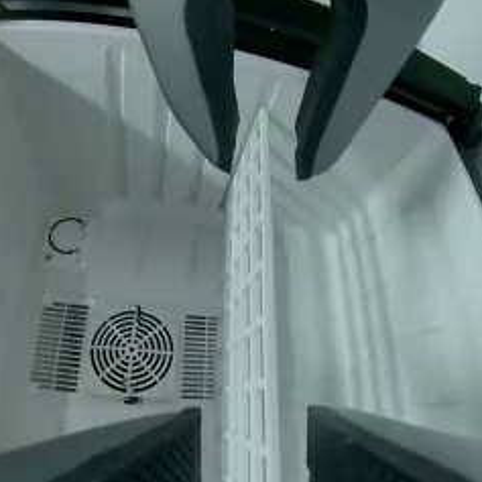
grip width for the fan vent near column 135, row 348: 90 mm
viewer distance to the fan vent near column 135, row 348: 307 mm
